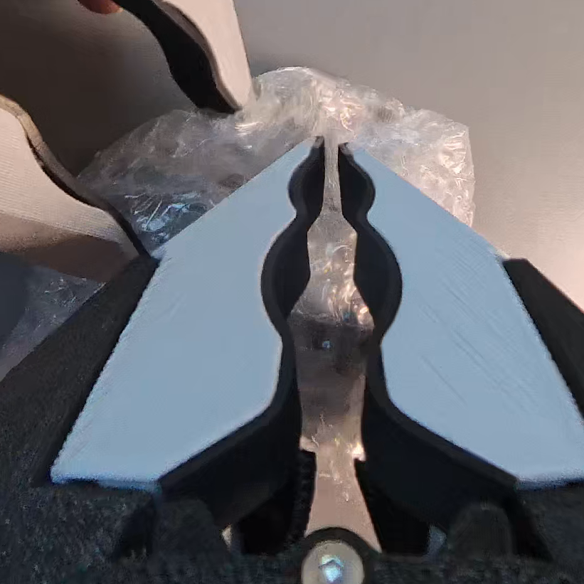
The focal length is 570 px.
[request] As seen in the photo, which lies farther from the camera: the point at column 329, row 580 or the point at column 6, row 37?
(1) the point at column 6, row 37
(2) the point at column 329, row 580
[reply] 1
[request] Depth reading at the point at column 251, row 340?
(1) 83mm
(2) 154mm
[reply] 1
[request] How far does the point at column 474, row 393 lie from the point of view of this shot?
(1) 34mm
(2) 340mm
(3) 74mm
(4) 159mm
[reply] 3
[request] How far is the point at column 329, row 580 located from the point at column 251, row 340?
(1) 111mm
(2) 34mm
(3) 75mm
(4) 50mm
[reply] 2
